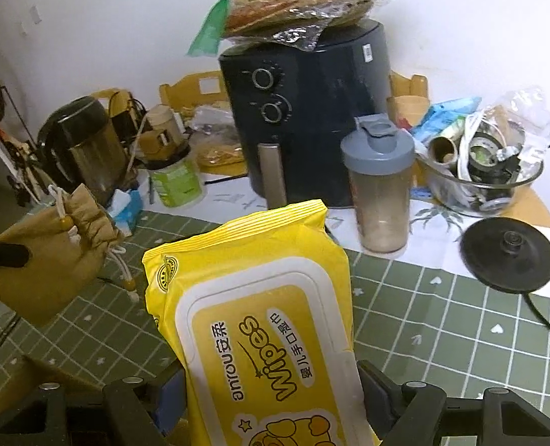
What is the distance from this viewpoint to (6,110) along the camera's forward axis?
1584 mm

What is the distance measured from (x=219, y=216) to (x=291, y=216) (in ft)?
1.74

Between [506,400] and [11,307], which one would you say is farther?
[11,307]

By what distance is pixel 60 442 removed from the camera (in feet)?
0.20

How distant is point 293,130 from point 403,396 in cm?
46.6

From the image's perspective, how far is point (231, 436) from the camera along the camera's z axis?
11.7 cm

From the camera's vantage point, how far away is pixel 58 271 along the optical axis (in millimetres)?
259

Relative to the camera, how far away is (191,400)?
12.1cm

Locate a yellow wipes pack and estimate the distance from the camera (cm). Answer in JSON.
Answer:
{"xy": [265, 343], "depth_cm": 12.5}

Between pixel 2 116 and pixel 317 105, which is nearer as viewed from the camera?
pixel 317 105

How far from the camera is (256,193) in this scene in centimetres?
69.7

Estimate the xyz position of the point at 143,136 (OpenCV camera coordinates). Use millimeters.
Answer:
(-234, -161, 642)

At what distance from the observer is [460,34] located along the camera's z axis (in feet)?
1.97

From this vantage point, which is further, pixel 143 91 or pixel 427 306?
pixel 143 91

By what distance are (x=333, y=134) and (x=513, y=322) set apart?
1.123 feet

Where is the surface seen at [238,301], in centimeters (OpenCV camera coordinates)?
(-1.2, 2.7, 12.8)

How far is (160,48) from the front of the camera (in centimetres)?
103.4

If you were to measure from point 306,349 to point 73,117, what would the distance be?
2.427ft
